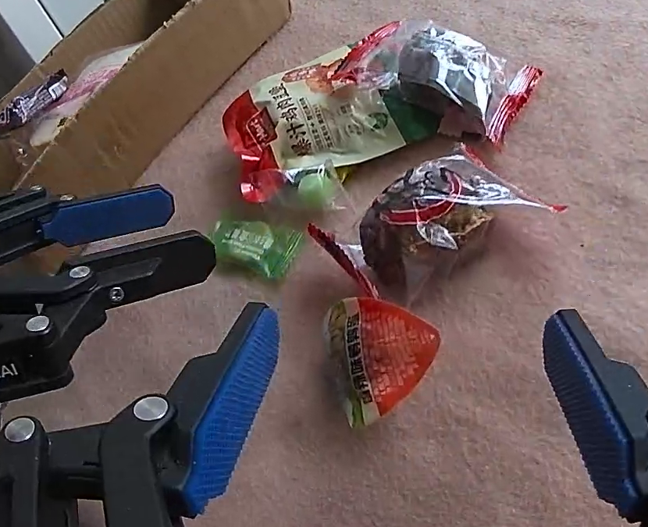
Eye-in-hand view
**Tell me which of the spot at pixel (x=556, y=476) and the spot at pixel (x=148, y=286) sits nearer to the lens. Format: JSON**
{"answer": "spot at pixel (x=556, y=476)"}

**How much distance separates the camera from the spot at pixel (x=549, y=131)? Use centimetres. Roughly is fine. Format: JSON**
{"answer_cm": 18}

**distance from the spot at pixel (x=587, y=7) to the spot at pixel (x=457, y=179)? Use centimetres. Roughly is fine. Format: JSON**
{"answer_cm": 16}

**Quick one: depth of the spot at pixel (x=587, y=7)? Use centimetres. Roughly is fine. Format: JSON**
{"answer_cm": 21}

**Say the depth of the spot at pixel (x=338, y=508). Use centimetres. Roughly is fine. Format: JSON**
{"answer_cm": 14}

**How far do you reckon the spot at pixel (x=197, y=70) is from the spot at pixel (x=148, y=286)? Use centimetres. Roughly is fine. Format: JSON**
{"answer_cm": 18}

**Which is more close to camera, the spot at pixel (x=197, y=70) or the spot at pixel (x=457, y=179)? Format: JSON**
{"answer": "spot at pixel (x=457, y=179)"}

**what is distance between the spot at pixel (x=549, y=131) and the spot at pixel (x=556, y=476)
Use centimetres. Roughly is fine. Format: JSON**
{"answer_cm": 14}

